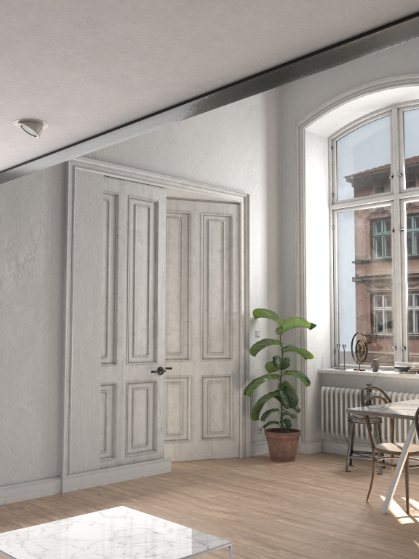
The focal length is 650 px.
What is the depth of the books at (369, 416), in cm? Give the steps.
Edge pixels: (352, 415), (382, 417)
True span ≈ 29.4 cm
Span in pixels = √((382 − 352)² + (417 − 415)²) = 30 px
Depth = focal length × true span / span in pixels = 650 × 29.4 / 30 = 637.0 cm
